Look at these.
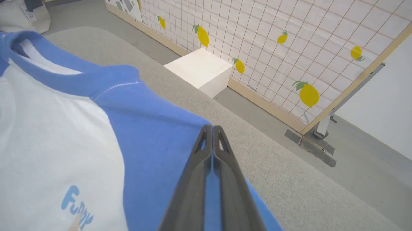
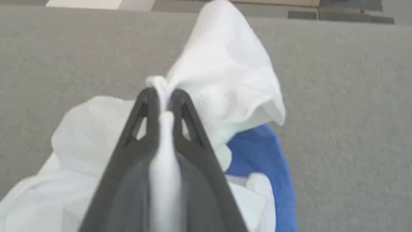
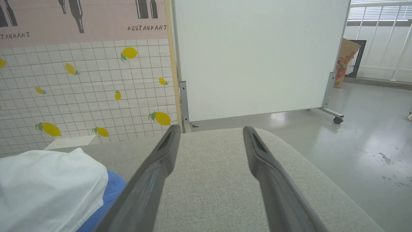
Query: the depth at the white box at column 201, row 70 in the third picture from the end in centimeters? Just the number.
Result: 74.8
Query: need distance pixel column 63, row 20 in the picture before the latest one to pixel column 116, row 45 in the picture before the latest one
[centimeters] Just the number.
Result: 11.1
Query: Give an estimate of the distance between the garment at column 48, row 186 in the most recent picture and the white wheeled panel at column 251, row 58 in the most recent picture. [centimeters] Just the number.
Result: 106.9
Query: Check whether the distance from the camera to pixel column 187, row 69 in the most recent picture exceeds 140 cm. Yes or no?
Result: no
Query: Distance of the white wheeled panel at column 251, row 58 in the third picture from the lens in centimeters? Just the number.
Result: 101.7
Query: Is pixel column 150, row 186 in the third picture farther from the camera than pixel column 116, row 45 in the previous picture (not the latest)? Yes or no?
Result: no
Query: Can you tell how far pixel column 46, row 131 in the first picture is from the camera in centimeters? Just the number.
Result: 19.7
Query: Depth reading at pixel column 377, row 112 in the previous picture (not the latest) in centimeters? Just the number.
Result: 31.4
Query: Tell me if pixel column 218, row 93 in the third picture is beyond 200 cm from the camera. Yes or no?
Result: no
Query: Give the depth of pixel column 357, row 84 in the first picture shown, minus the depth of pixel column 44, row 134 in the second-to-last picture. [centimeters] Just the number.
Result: 19.9
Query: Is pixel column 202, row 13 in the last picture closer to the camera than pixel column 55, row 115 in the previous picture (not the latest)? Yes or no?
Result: no
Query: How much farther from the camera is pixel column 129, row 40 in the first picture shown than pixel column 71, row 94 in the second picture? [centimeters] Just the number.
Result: 75.3
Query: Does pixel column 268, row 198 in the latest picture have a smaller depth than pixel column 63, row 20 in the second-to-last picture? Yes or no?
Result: yes
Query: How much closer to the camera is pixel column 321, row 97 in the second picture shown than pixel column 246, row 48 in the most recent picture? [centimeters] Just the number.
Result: 66.2
